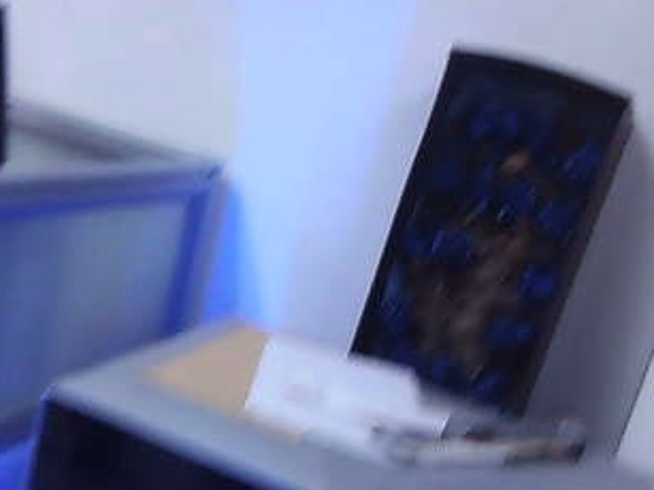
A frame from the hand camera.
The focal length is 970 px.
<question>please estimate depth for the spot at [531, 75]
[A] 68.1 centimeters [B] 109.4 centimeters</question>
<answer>[B]</answer>
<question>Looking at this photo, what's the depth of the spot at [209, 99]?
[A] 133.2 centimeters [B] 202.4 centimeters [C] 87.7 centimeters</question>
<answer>[A]</answer>
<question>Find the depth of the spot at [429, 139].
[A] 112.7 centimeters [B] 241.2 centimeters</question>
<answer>[A]</answer>
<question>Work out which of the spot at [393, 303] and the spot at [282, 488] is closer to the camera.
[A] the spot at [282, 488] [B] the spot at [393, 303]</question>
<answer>[A]</answer>
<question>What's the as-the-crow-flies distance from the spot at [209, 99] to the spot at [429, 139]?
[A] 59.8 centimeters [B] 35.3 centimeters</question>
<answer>[B]</answer>
